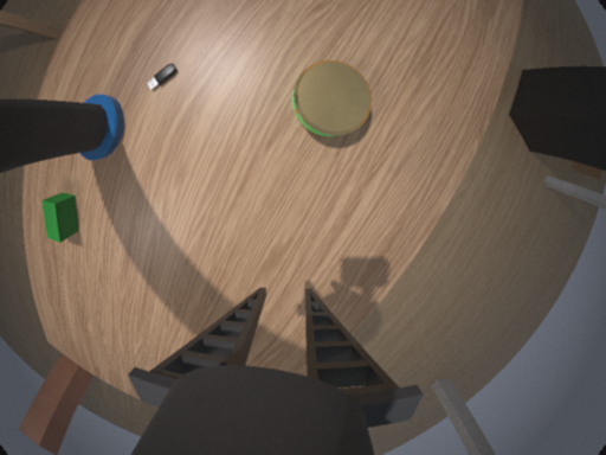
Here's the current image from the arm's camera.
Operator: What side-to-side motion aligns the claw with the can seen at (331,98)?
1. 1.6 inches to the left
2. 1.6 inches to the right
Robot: 2
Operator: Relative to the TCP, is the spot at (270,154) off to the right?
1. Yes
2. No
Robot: 2
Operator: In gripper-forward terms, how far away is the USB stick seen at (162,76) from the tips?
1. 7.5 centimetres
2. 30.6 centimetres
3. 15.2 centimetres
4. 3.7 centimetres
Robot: 1
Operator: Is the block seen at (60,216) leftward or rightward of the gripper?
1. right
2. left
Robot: 2
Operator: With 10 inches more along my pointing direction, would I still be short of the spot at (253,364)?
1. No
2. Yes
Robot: 1
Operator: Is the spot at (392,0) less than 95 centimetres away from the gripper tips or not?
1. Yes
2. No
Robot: 1
